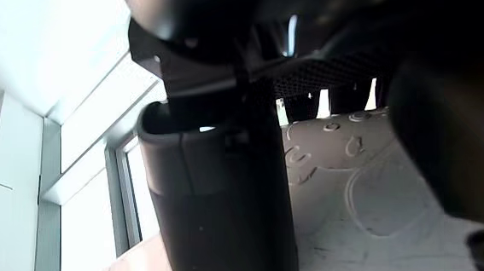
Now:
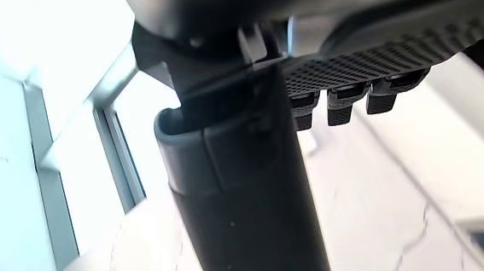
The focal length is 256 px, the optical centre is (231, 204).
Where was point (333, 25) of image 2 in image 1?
on the gripper
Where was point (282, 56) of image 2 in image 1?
on the gripper
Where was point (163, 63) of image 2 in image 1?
on the gripper
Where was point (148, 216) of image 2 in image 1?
[141, 259]
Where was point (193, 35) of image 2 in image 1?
on the gripper
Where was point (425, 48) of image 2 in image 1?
on the gripper
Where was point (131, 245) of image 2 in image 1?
out of view
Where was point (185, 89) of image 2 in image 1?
on the gripper
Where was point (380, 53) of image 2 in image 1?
on the gripper
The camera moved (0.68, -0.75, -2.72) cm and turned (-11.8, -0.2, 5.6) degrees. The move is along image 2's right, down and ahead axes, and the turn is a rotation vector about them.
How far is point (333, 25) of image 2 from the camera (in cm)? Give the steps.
Same point in image 1: it moves with the camera, so can't triangulate
Estimated depth: about 4.7 cm
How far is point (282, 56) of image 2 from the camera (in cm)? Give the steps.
Same point in image 1: it moves with the camera, so can't triangulate
Estimated depth: about 5.2 cm
